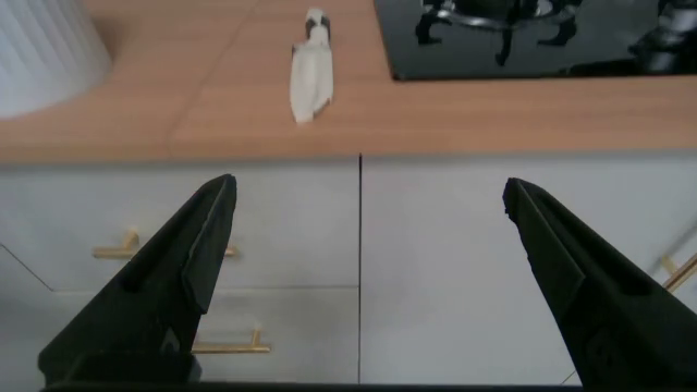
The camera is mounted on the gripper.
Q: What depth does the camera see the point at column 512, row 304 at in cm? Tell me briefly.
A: It's roughly 54.2cm from the lens.
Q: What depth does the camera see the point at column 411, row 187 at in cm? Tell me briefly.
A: It's roughly 34.4cm from the lens.
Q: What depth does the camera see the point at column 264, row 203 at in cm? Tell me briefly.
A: It's roughly 35.5cm from the lens.
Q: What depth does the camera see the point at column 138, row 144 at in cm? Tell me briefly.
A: It's roughly 27.4cm from the lens.
